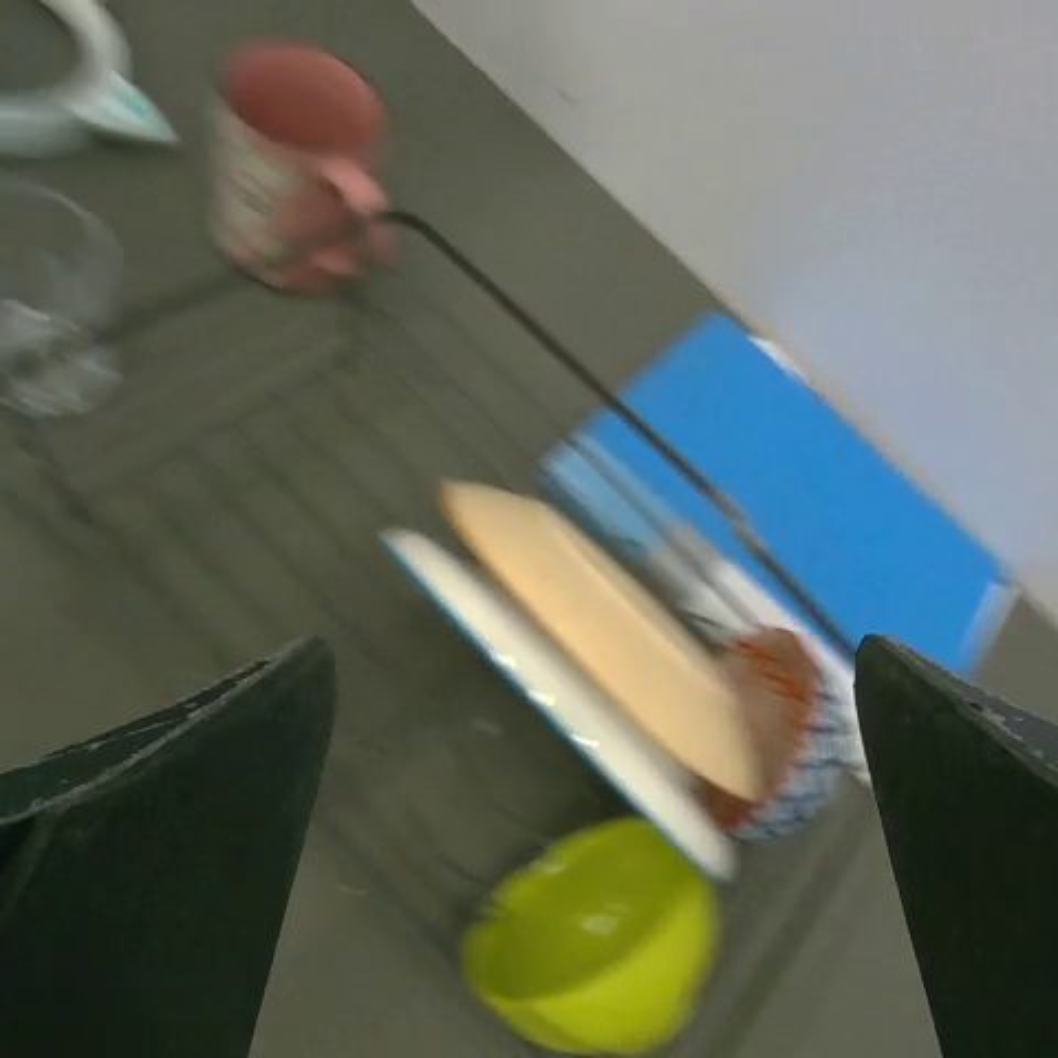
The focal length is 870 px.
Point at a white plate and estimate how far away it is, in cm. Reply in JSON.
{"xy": [492, 622], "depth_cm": 30.4}
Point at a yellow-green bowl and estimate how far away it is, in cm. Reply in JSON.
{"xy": [589, 953], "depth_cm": 36.5}
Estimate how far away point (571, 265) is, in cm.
66.2
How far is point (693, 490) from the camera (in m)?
0.588
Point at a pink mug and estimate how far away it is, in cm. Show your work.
Position in the image: (300, 120)
Opposite edges: (299, 45), (299, 289)
Apparent span = 289 − 45 = 244 px
True span ≈ 13.8 cm
Depth = focal length × true span ÷ apparent span = 870 × 13.8 ÷ 244 = 49.2 cm
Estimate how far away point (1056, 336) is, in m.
0.568
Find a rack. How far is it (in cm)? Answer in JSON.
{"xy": [276, 428], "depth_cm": 50.7}
